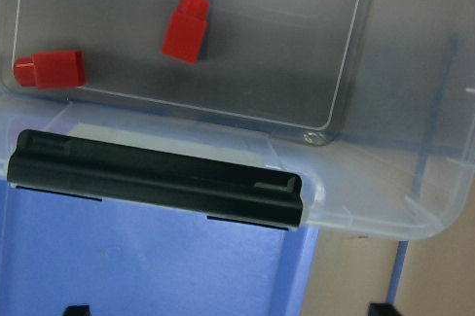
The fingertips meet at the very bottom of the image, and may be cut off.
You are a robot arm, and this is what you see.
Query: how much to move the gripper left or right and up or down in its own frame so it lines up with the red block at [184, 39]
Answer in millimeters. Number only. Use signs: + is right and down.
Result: -23, -127
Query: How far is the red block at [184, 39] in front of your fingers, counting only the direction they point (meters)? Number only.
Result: 0.239
